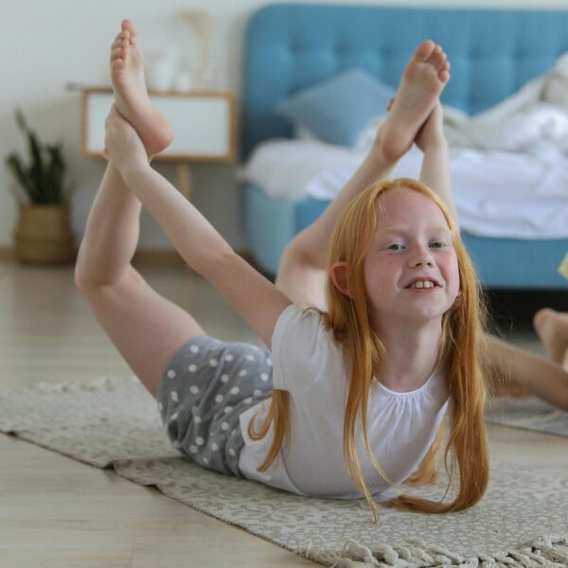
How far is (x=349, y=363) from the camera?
7.99ft

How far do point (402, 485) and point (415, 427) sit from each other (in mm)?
324

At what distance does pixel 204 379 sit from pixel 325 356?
466 millimetres

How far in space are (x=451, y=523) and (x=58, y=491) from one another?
1.95 ft

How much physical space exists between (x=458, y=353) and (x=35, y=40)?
5606mm

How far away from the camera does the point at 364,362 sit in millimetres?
2399

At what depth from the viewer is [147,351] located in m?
2.89

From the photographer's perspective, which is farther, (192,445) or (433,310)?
(192,445)

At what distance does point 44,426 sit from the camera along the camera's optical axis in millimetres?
3350

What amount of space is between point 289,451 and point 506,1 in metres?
5.76

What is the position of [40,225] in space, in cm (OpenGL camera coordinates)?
(-103, 25, -765)

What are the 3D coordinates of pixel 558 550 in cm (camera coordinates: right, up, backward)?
(35, -34, -232)

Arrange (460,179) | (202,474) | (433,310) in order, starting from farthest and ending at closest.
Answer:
(460,179) → (202,474) → (433,310)

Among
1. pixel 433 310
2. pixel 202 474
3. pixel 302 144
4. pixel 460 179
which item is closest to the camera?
pixel 433 310

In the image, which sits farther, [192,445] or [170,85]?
[170,85]

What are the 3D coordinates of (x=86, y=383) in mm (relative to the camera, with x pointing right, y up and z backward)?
(-432, -219, -3961)

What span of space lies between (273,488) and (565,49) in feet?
17.8

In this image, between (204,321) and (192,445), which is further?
(204,321)

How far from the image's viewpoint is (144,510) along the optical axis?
255 centimetres

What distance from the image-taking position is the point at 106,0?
783cm

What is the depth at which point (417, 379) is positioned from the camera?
2.52m

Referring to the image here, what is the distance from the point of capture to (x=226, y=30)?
792cm

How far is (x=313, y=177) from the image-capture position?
5443 millimetres
